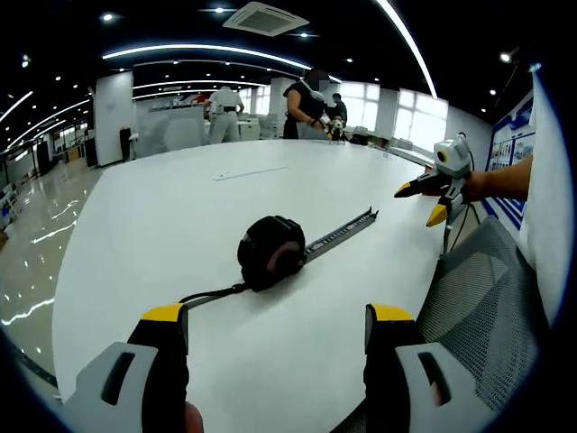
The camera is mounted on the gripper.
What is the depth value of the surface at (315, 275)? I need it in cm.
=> Depth: 26.4 cm.
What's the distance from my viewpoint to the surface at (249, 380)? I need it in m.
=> Looks like 0.133 m.
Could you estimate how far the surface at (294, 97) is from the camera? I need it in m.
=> The depth is 1.408 m.
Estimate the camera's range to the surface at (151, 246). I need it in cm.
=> About 27.0 cm from the camera.
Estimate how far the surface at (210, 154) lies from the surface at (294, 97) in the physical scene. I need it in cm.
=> That's roughly 103.7 cm.
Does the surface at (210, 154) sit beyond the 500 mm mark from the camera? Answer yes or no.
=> Yes.
